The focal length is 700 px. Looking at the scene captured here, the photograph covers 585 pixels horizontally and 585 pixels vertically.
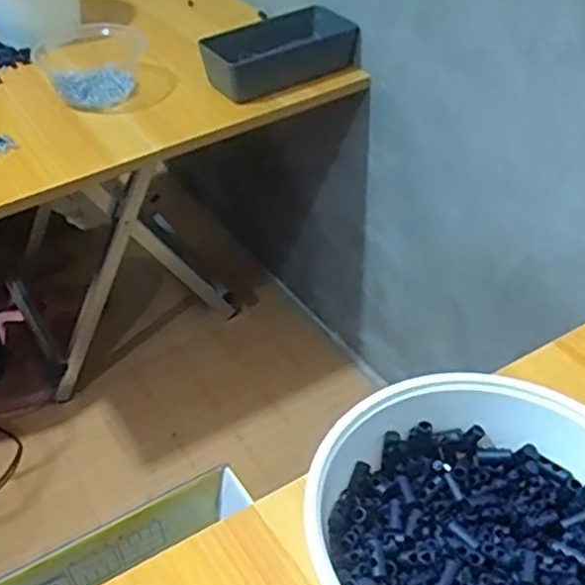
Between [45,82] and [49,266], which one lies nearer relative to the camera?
[45,82]

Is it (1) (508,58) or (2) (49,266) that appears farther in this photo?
(2) (49,266)

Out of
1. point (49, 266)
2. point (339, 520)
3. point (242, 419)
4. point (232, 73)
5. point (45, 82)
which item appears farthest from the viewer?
point (49, 266)

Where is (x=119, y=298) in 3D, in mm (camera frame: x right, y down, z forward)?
(-331, 12, 1311)

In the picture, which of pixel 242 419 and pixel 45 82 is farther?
pixel 242 419

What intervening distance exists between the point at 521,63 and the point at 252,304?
2.398 feet

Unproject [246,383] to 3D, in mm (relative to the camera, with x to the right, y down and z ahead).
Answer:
(-79, 157, 1191)

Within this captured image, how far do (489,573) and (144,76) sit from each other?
2.455 ft

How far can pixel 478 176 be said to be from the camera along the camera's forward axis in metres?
0.83

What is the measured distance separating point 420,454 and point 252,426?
73.6 cm

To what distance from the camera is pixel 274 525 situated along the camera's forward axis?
437 millimetres

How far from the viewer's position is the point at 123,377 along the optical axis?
1.21 meters

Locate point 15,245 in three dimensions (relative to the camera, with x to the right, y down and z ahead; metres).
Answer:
(-0.513, -0.086, 1.257)

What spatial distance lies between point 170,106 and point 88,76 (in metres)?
0.11

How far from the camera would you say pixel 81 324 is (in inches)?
43.00

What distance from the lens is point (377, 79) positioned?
89.5cm

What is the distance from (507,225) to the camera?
2.669 feet

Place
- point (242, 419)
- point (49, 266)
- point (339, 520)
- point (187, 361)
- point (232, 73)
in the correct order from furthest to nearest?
point (49, 266)
point (187, 361)
point (242, 419)
point (232, 73)
point (339, 520)

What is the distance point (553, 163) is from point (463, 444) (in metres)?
0.43

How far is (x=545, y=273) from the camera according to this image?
780 mm

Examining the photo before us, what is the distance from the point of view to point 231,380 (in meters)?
1.20

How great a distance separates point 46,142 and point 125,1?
0.27 meters

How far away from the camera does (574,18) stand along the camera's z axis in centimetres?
65.1
